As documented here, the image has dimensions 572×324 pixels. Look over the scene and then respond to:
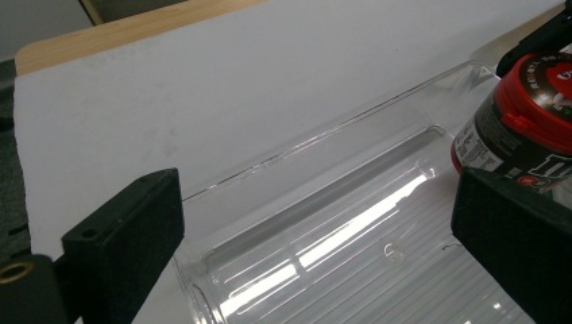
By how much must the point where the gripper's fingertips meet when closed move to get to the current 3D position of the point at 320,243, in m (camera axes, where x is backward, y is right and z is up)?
(-0.108, 0.016, -0.054)

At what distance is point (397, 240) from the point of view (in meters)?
0.223

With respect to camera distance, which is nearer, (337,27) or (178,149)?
(178,149)

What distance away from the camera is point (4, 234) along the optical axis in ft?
2.738

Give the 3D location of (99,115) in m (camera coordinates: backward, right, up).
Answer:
(-0.294, -0.189, 0.047)

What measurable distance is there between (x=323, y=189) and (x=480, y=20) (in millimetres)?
348

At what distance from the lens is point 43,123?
28.7 cm

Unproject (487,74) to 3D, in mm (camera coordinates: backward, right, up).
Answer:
(-331, 229, 100)

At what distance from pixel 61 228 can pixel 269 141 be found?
0.599 feet

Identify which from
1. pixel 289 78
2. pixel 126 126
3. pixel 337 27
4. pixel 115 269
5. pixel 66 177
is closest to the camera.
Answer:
pixel 115 269

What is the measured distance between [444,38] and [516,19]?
4.72 inches

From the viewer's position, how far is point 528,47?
0.171m

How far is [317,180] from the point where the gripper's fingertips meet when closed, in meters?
0.140

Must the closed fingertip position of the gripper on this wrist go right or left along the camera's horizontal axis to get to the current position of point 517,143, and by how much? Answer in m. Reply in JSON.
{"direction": "right", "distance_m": 0.118}

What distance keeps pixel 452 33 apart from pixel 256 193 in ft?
1.094

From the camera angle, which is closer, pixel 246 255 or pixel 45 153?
pixel 246 255

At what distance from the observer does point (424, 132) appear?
0.282 meters

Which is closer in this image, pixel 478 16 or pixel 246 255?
pixel 246 255

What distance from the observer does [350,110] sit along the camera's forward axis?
299 mm

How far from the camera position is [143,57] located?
34.3cm

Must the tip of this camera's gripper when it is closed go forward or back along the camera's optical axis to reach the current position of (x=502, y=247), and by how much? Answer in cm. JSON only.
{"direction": "back", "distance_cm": 4.0}

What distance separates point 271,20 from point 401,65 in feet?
0.580

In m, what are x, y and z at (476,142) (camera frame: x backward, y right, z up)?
(-0.184, 0.121, 0.013)

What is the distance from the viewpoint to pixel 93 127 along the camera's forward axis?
285mm

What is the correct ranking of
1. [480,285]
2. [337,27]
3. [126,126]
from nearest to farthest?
1. [480,285]
2. [126,126]
3. [337,27]

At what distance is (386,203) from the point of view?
24.1cm

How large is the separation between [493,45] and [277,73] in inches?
8.50
